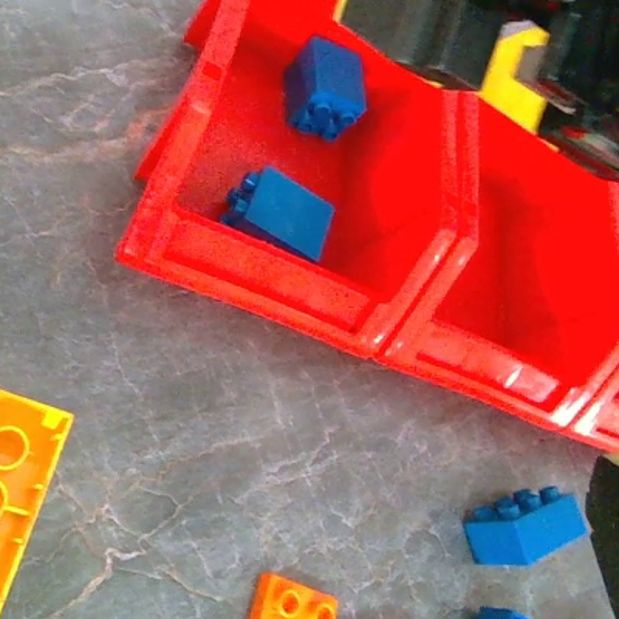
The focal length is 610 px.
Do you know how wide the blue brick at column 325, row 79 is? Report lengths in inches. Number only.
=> 1.7
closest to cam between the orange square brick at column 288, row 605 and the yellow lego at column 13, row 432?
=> yellow lego
